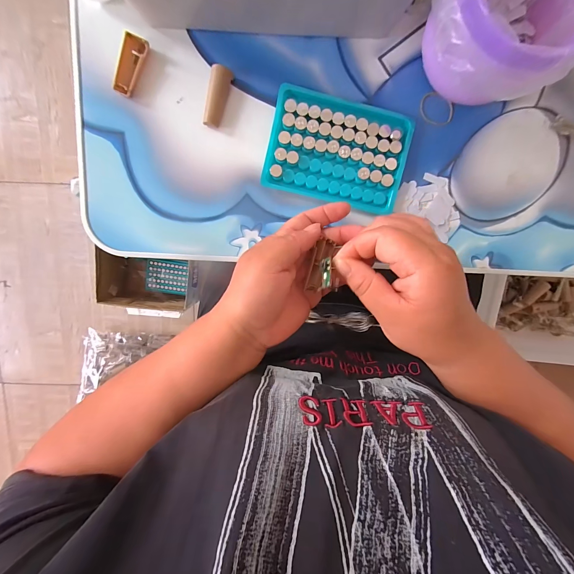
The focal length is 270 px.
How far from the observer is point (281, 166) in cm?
26.5

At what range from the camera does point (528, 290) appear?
20.08 inches

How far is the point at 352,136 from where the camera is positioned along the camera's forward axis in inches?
10.17

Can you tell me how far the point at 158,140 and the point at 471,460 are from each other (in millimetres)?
353

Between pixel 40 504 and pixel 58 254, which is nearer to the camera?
pixel 40 504

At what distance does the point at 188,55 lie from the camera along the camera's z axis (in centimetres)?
25.7

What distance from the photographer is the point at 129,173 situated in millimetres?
270

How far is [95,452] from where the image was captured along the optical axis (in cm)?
20.7

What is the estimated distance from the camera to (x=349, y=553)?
0.136 metres

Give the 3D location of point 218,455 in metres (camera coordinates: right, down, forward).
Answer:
(-0.040, 0.100, 0.162)

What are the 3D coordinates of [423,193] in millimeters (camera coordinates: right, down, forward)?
(137, -94, 274)

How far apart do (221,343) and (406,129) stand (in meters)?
0.258

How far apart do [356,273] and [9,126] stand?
1.090 metres

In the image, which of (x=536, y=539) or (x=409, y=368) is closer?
(x=536, y=539)

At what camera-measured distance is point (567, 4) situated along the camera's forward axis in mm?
209

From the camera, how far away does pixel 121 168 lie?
0.881 ft

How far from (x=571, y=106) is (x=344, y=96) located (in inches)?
8.71

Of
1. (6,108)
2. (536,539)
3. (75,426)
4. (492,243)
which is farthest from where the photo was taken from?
(6,108)

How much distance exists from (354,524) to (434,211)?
267 mm

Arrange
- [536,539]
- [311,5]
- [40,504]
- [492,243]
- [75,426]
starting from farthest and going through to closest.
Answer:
[492,243] → [311,5] → [75,426] → [40,504] → [536,539]

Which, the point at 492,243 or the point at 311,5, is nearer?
the point at 311,5

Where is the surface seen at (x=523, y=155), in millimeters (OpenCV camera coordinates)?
(238, -132, 276)

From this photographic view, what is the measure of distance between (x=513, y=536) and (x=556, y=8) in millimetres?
364
